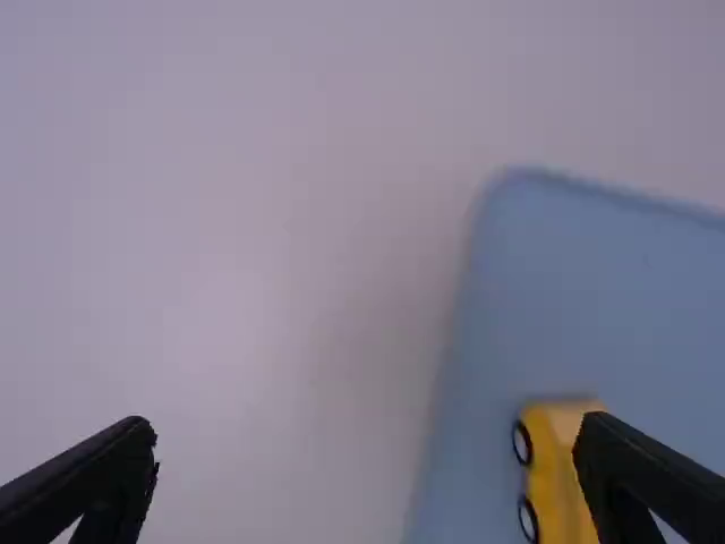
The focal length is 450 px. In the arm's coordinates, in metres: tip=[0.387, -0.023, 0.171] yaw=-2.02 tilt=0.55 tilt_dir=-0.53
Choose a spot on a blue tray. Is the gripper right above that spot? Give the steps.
Blue tray: at (593, 294)
Spot straight below the gripper: (353, 358)
Offset right in the image ≈ 0.174 m
Offset up in the image ≈ 0.042 m
Image right, in the arm's axes = (cos(yaw), sin(yaw)) = (cos(-2.02), sin(-2.02)) = (-0.434, -0.901)
Image up, in the arm's axes = (-sin(yaw), cos(yaw)) = (0.901, -0.434)
Move = offset right · image right + offset up · image up = 0.174 · (-0.434, -0.901) + 0.042 · (0.901, -0.434) = (-0.038, -0.175) m
New position = tip + move = (0.387, -0.023) + (-0.038, -0.175) = (0.349, -0.198) m
Length of the move = √((-0.038)² + (-0.175)²) = 0.179 m
Lined up (within 0.02 m)? 0.179 ≥ 0.02, so no
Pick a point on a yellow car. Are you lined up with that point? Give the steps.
Yellow car: at (555, 516)
Spot straight below the gripper: (353, 358)
Offset right in the image ≈ 0.123 m
Offset up in the image ≈ -0.096 m
Image right, in the arm's axes = (cos(yaw), sin(yaw)) = (cos(-2.02), sin(-2.02)) = (-0.434, -0.901)
Image up, in the arm's axes = (-sin(yaw), cos(yaw)) = (0.901, -0.434)
Move = offset right · image right + offset up · image up = 0.123 · (-0.434, -0.901) + (-0.096) · (0.901, -0.434) = (-0.140, -0.069) m
New position = tip + move = (0.387, -0.023) + (-0.140, -0.069) = (0.247, -0.092) m
Length of the move = √((-0.140)² + (-0.069)²) = 0.156 m
Lined up (within 0.02 m)? 0.156 ≥ 0.02, so no
